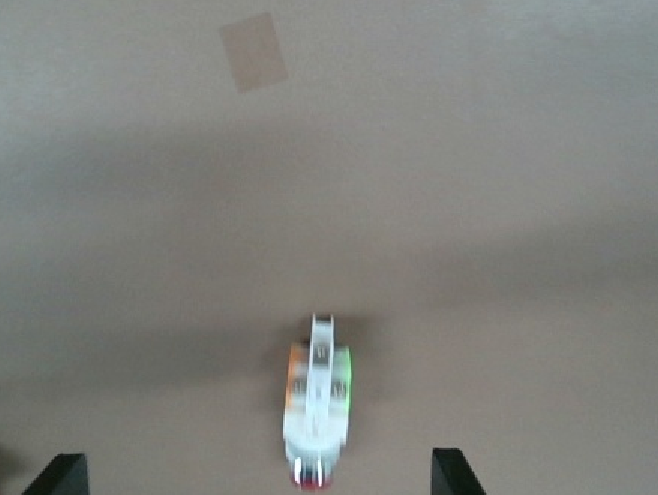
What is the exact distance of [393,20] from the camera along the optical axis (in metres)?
0.249

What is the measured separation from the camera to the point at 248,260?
281 millimetres

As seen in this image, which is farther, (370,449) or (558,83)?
(370,449)

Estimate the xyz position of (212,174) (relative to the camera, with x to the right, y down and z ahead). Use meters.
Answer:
(-0.055, -0.034, 0.268)

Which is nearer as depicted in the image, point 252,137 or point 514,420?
point 252,137

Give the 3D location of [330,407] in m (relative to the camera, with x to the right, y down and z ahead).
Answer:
(0.000, 0.074, 0.268)

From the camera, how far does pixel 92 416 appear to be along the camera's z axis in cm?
30.6

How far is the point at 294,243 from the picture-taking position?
0.914 feet

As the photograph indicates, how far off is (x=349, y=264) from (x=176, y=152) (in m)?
0.097

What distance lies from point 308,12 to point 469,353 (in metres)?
0.180

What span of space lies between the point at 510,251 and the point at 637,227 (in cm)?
5.9

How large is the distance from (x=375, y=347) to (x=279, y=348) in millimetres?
49

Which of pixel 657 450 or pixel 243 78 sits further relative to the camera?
pixel 657 450

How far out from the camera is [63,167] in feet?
0.872

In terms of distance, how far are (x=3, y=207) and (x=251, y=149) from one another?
0.124 meters

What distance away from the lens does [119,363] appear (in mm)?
297

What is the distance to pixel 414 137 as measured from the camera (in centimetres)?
26.4

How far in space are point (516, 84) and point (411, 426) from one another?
0.178m

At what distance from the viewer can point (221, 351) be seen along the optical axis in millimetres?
295

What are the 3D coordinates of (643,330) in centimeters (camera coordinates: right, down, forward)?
(15.5, 4.1, 29.4)

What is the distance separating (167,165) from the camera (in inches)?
10.49
